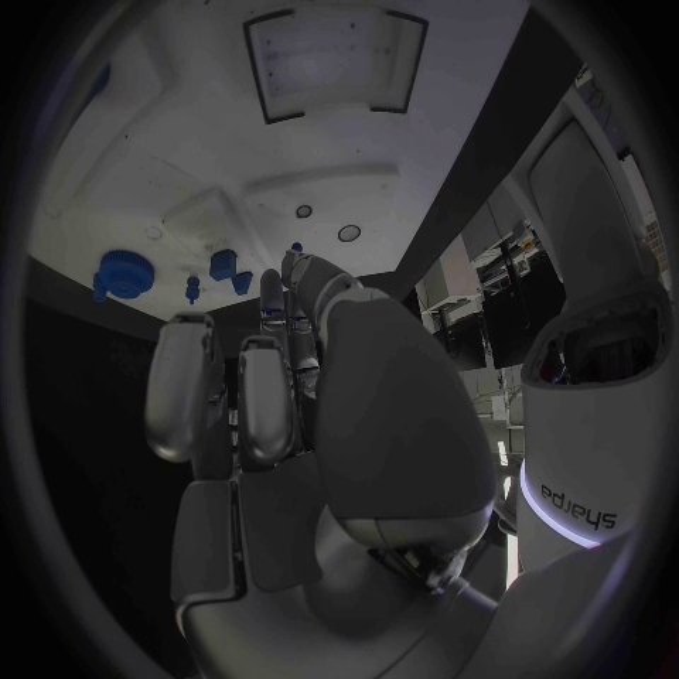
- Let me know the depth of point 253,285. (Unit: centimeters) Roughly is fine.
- approximately 23 cm
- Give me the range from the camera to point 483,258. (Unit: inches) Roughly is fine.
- approximately 33 in
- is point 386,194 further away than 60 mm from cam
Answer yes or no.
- yes
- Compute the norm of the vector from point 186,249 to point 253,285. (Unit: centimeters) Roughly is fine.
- approximately 10 cm
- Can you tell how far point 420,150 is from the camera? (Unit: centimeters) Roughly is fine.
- approximately 10 cm
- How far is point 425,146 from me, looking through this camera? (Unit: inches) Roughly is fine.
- approximately 4 in
